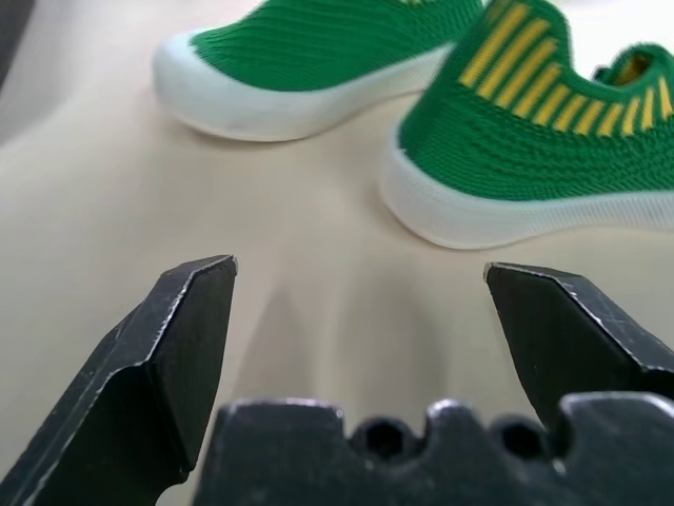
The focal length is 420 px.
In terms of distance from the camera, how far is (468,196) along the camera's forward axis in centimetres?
13.1

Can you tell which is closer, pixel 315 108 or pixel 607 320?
pixel 607 320

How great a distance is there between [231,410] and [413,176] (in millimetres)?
102

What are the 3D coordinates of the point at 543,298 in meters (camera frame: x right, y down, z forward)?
(0.040, 0.009, 0.079)

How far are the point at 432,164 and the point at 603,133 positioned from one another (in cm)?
5.0

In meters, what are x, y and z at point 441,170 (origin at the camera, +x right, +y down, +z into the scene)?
(0.035, -0.026, 0.132)

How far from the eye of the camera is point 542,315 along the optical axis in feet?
0.259

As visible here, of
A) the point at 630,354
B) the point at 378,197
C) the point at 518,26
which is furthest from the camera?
the point at 378,197

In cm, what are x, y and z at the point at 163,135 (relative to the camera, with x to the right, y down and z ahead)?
(-7.4, -5.2, 18.2)

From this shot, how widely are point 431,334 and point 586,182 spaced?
0.069 metres

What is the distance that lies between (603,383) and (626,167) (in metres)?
0.092

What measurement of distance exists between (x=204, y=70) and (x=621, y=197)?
15.8 centimetres

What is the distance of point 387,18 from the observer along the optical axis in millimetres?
167

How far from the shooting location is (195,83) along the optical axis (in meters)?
0.164

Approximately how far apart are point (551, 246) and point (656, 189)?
36mm

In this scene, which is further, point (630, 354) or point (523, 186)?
point (523, 186)

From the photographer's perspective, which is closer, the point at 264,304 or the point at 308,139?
the point at 264,304

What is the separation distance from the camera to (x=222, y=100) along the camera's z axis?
16.6 cm

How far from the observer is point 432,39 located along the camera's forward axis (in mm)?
174

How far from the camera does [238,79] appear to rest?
0.548 feet

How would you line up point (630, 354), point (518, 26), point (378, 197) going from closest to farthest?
point (630, 354) < point (518, 26) < point (378, 197)

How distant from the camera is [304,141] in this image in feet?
0.588

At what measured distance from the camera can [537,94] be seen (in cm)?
11.7
